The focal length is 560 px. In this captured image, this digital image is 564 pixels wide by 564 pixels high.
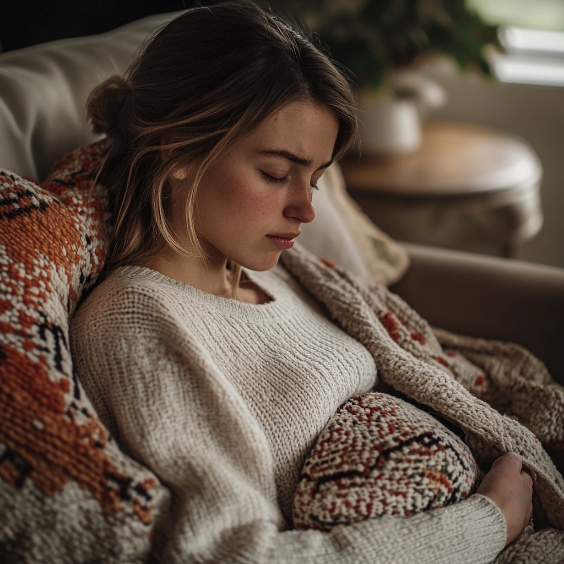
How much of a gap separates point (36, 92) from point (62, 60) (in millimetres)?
110

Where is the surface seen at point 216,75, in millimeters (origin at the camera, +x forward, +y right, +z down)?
(682, -80, -252)

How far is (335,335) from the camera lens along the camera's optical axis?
85cm

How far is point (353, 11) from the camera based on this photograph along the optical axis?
1822 mm

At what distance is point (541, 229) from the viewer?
227 cm

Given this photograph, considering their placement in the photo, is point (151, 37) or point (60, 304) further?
point (151, 37)

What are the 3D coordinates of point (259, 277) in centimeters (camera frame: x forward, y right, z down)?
(93, -4, -1)

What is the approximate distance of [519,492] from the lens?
27.7 inches

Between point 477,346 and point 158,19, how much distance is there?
90 cm

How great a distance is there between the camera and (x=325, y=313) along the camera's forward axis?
946 mm

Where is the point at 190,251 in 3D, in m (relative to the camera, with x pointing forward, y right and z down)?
(0.77, -0.13, -0.04)

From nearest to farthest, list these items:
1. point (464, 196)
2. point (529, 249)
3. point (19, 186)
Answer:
1. point (19, 186)
2. point (464, 196)
3. point (529, 249)

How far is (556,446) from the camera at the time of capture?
869mm

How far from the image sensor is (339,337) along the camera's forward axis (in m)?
0.84

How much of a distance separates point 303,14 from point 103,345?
1.55m

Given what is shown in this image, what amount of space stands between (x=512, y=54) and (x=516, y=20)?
13cm

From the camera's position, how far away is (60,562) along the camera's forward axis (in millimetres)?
505

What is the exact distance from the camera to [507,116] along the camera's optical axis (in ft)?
7.22

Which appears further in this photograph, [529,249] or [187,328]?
[529,249]

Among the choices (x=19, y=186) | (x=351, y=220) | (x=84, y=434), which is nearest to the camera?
(x=84, y=434)

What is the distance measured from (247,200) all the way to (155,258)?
0.15 meters

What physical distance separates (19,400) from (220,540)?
24 cm
